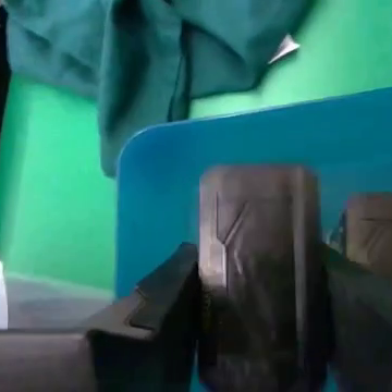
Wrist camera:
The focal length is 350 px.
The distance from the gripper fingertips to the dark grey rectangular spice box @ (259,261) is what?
0.9 in
